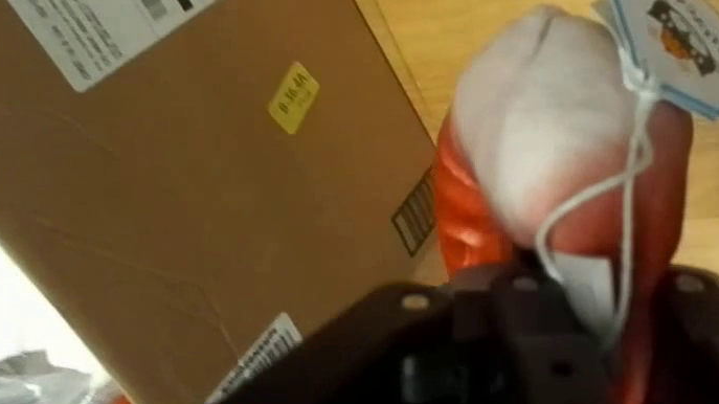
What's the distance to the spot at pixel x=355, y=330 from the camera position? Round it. approx. 11 cm
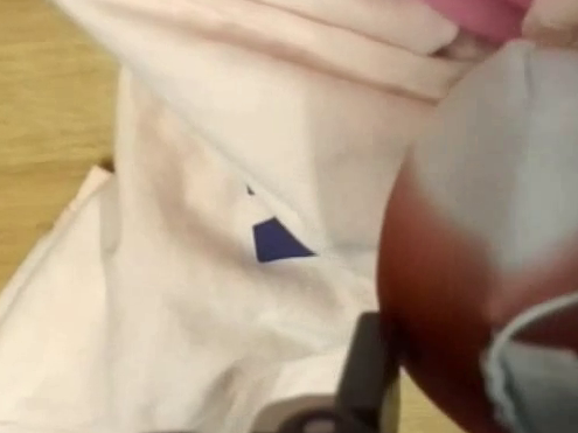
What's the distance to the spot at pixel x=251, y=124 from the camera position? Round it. approx. 19 cm
